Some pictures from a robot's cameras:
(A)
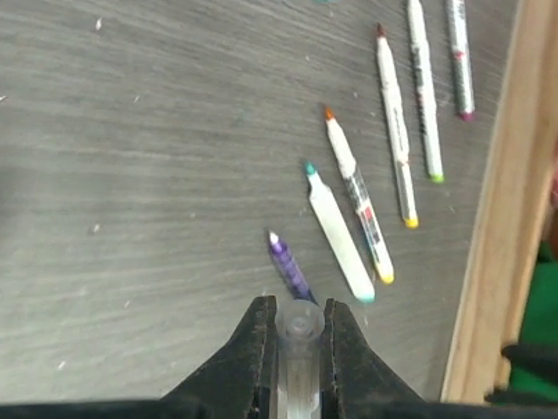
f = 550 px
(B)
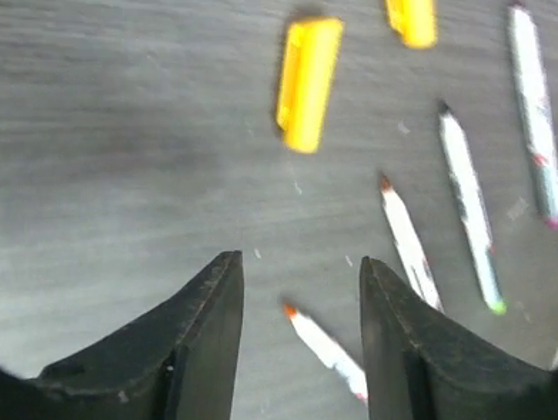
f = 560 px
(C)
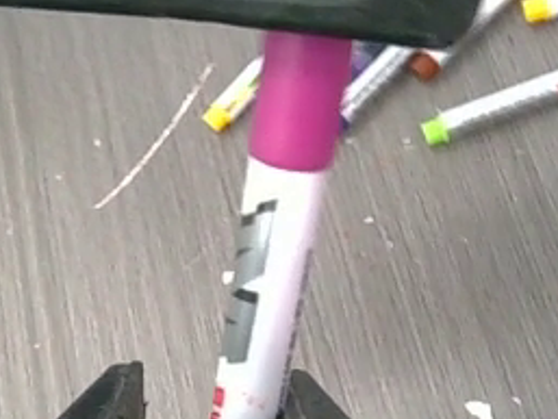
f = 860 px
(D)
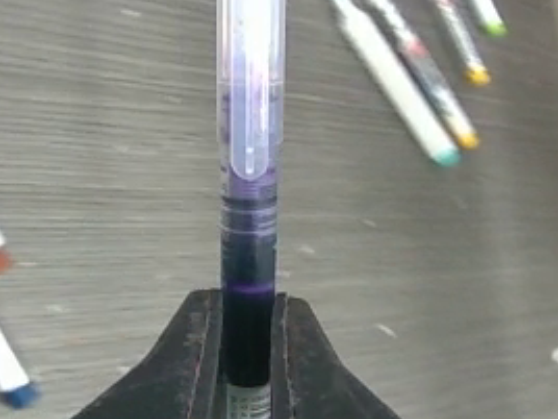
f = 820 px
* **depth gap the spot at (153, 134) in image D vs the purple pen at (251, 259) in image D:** 6.5 inches
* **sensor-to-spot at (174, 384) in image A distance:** 9.6 inches
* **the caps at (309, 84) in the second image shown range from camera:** 6.7 inches
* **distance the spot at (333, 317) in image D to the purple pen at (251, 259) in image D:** 8.8 inches
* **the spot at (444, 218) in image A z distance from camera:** 16.5 inches
